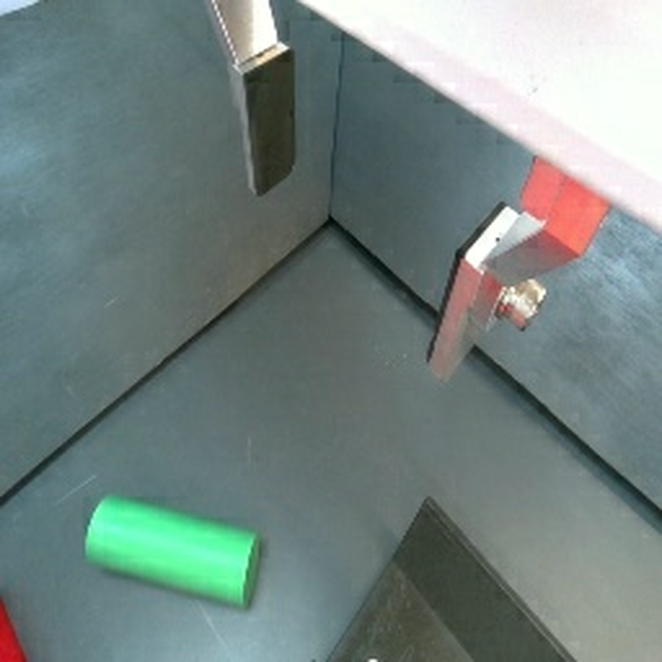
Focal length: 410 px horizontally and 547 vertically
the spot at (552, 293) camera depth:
31.0 cm.
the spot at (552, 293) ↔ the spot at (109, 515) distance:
33.0 cm.
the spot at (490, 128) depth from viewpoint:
33.5 cm.
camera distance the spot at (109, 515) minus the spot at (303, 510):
-3.8 cm.
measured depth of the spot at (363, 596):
25.7 cm.
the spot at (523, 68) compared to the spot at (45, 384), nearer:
The spot at (523, 68).
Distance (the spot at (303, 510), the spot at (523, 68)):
25.5 cm.
